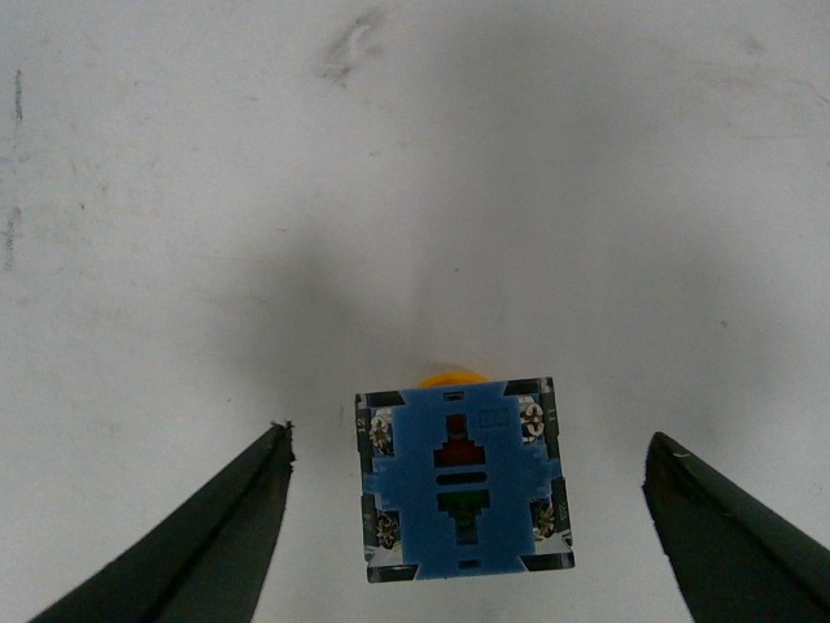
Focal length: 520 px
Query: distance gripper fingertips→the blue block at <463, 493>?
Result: around 0.019 m
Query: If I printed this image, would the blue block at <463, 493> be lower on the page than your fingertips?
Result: yes
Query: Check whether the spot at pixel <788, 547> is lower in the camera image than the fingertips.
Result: yes
